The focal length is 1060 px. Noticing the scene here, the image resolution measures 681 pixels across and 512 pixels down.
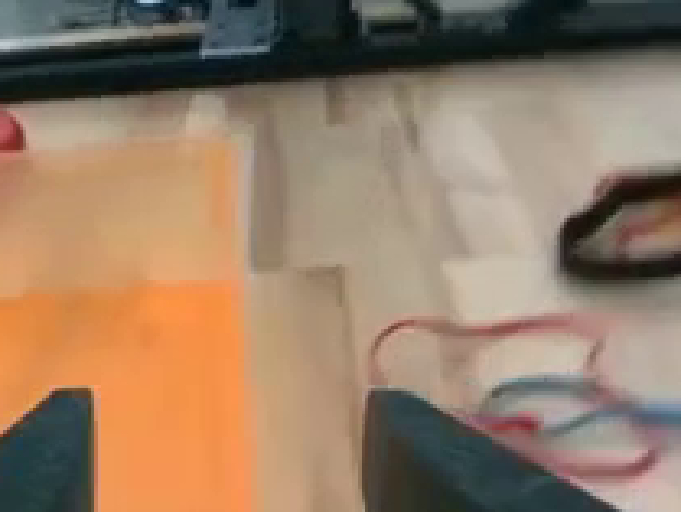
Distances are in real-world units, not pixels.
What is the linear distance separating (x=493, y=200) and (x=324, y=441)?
144 mm

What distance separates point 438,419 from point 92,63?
0.486 metres

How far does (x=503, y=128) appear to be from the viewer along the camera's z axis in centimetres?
46.0

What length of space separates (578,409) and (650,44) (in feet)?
0.901

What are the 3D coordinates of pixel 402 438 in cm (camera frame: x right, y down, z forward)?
(0.5, 1.6, 9.6)

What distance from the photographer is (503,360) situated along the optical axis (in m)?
0.333

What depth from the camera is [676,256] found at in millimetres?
369

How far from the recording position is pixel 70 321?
1.159 ft

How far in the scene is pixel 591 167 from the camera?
430mm

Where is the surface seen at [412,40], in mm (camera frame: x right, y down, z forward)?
(33, -107, 541)

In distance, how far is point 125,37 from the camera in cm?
57.7

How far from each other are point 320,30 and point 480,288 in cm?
24.7

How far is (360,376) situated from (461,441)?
23.4 centimetres

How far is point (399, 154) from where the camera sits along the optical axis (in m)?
0.444

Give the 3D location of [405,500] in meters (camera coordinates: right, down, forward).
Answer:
(0.005, 0.021, 0.095)

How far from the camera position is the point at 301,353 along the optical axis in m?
0.337

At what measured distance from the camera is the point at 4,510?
7.3 cm
